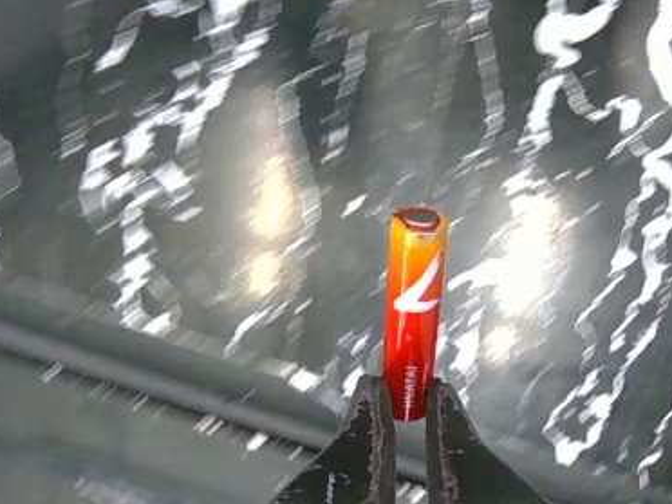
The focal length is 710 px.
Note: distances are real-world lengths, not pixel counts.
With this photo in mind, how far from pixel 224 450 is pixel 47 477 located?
4.44 inches

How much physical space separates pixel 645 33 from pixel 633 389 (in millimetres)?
147

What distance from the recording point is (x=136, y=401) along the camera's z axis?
37.7cm

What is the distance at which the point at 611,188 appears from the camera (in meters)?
0.270

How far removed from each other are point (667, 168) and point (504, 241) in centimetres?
7.0

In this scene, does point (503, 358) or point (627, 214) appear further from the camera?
point (503, 358)

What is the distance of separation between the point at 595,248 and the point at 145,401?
0.781 ft

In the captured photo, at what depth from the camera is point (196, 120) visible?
12.37 inches

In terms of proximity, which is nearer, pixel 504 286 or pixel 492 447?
pixel 504 286

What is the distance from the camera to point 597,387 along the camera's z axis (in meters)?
0.298

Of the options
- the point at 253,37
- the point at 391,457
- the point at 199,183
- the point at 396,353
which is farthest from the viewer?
the point at 199,183

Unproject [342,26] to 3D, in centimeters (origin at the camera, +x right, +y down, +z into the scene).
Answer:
(0.3, -8.7, 28.2)

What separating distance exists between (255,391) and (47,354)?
114mm

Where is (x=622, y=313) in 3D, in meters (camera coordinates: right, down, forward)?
(0.120, 0.026, 0.284)

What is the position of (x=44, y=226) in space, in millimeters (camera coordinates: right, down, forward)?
(-136, -11, 355)

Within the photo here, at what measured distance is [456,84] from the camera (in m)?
0.276

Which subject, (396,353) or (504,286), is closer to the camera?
(396,353)

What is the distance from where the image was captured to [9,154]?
34.7 cm

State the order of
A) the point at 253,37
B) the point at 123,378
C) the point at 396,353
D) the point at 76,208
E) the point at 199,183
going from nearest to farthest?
the point at 396,353, the point at 253,37, the point at 199,183, the point at 76,208, the point at 123,378

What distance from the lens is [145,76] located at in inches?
12.37

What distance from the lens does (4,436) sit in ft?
1.335

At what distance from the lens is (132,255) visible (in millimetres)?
347

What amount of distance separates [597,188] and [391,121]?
0.086m
